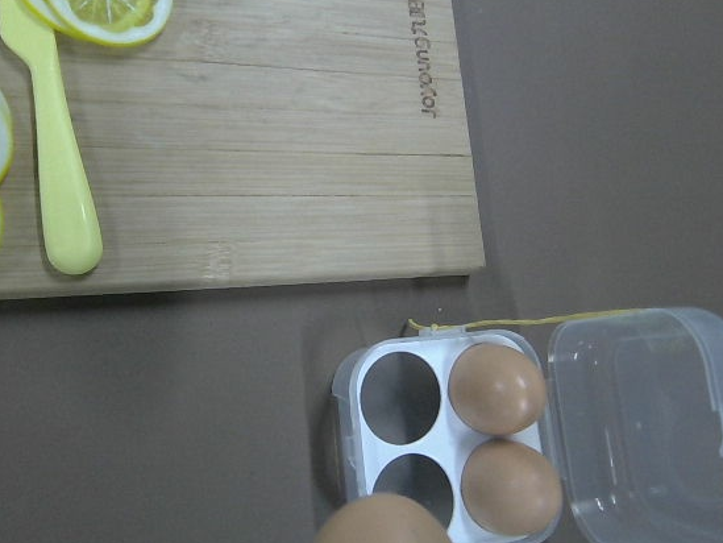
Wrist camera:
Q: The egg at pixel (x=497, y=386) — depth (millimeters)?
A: about 279 millimeters
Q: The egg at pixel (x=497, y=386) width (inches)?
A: about 1.7 inches
